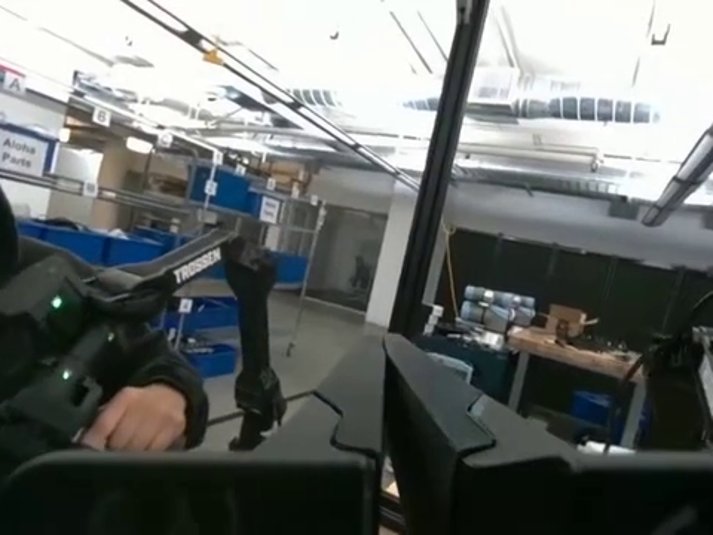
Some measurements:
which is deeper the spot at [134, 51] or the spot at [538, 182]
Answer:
spot at [538, 182]
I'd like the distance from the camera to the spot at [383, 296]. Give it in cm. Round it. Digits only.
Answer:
525
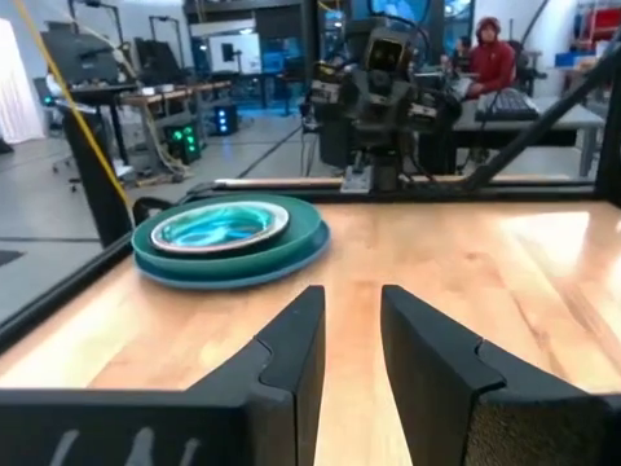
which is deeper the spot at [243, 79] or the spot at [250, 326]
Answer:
spot at [243, 79]
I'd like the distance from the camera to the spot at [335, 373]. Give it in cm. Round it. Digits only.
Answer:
34
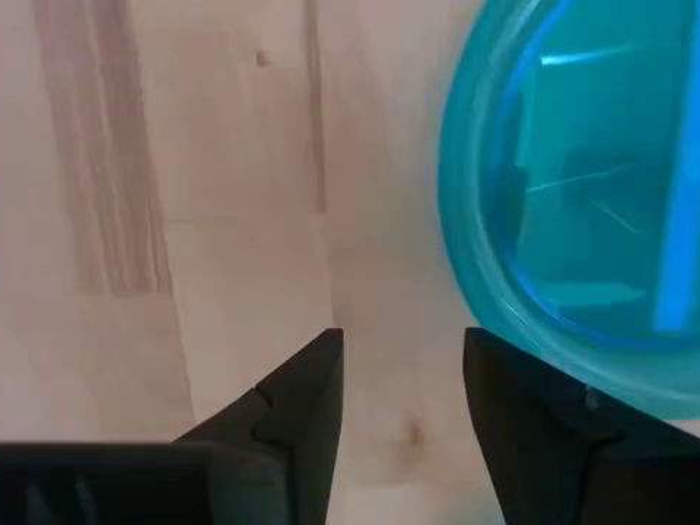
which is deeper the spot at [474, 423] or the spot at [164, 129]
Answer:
spot at [164, 129]
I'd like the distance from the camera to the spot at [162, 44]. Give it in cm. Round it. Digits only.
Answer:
12
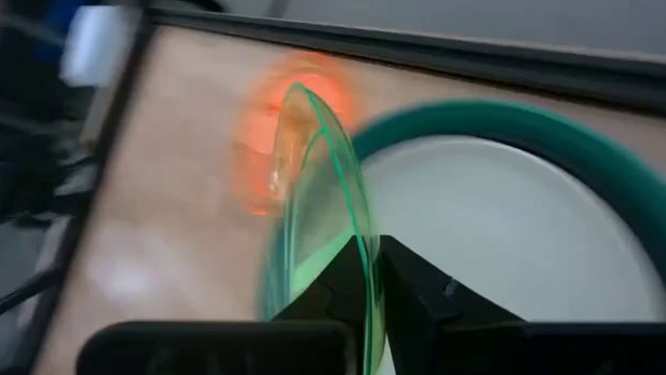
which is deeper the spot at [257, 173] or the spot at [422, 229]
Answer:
spot at [257, 173]
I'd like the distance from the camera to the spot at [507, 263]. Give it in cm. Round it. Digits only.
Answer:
17
